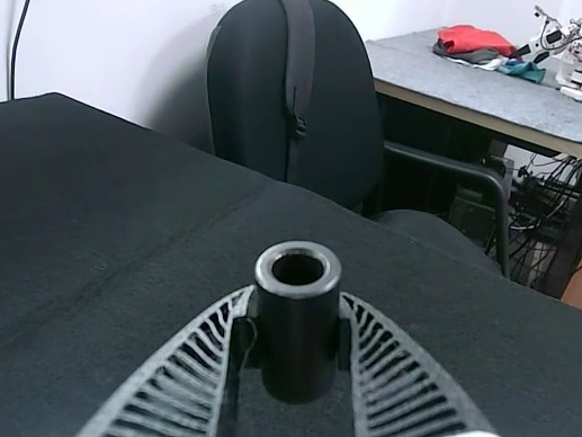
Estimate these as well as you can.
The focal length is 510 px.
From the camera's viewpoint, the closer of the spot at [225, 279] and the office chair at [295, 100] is the spot at [225, 279].
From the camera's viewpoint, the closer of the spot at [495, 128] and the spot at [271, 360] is the spot at [271, 360].
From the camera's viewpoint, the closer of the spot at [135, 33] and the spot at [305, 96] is the spot at [135, 33].
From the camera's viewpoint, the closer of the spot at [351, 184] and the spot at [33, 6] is the spot at [33, 6].
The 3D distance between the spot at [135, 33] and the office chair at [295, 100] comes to 0.29 m.
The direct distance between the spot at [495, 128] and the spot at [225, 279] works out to 1.10 m.
